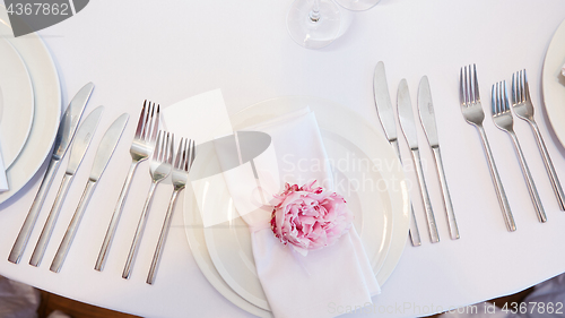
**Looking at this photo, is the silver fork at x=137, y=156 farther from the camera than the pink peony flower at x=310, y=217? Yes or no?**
yes

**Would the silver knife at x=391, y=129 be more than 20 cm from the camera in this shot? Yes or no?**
yes

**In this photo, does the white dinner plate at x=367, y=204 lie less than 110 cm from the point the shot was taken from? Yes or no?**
yes

